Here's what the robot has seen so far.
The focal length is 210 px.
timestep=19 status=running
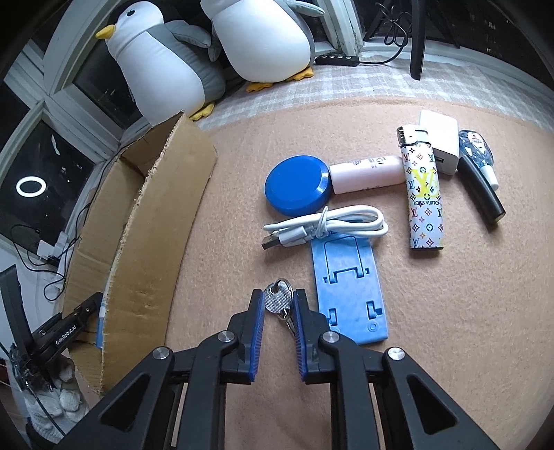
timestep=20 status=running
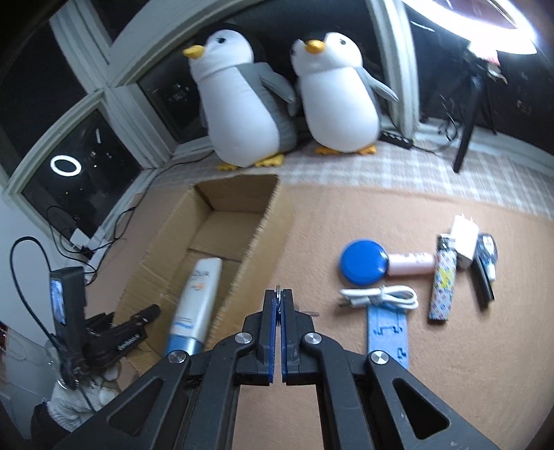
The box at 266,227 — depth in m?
0.211 m

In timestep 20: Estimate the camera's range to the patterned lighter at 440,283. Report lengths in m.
0.156 m

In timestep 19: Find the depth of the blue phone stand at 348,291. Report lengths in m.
0.115 m

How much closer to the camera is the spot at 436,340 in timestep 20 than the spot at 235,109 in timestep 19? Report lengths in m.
0.122 m

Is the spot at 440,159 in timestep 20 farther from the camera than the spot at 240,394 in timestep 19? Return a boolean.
True

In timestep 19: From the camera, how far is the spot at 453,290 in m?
0.094 m

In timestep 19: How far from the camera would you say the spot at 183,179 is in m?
0.170 m

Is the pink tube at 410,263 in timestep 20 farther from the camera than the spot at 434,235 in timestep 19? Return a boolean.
True

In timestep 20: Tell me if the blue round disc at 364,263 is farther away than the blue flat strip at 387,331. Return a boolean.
True

